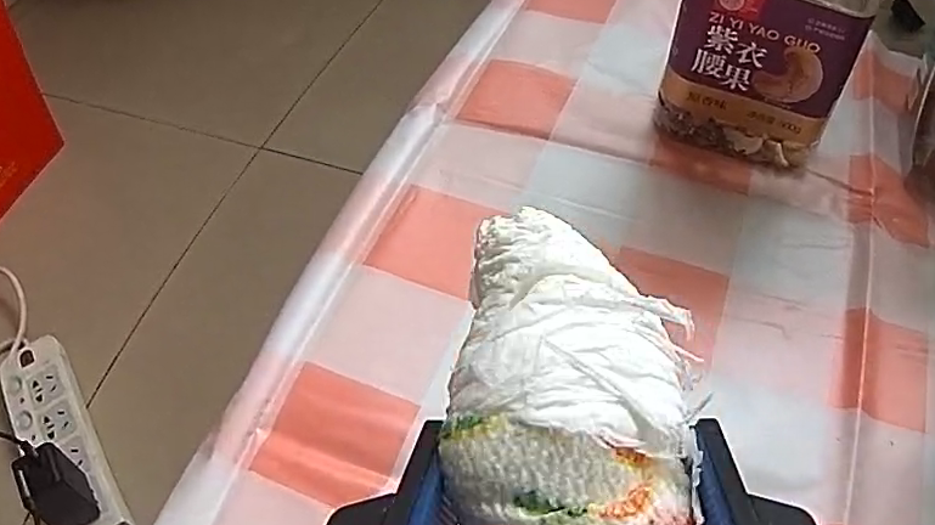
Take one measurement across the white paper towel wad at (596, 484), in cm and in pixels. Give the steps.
Actual size ~ 3.4 cm
Edges: (452, 499), (688, 476)
Apparent size = sqrt((688 - 452)**2 + (499 - 476)**2) = 237 px
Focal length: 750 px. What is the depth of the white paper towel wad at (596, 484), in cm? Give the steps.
Distance from the camera = focal length * actual size / apparent size = 750 * 3.4 / 237 = 10.8 cm
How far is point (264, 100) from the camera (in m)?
0.81
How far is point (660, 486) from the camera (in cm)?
10.1
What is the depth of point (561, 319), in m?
0.11
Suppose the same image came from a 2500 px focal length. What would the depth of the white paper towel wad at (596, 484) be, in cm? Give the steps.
Distance from the camera = focal length * actual size / apparent size = 2500 * 3.4 / 237 = 35.9 cm
